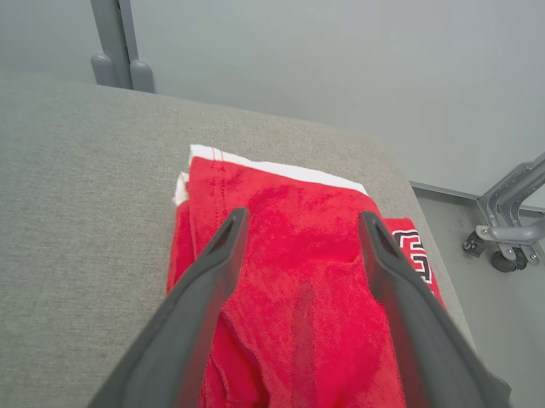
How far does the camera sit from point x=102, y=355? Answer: 15.8 cm
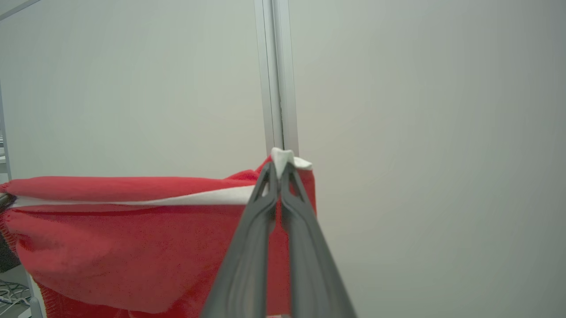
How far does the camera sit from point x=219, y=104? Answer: 48.5 cm
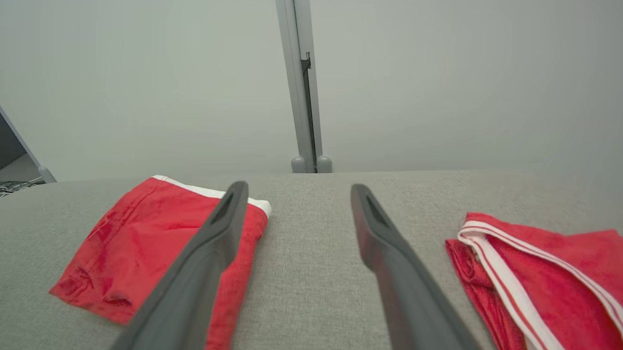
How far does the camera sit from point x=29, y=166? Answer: 156.5 cm
